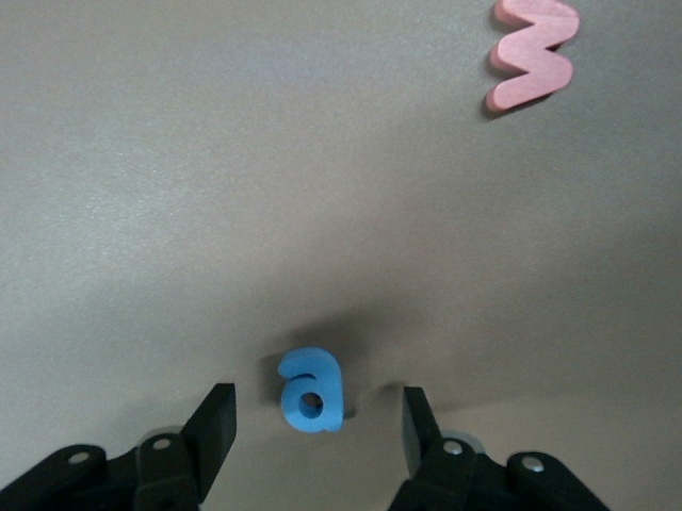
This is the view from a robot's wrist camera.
Give me the in-plane correction for aiming the gripper at the blue rounded a-like letter at (x=313, y=389). Answer: left by 1 mm and up by 14 mm
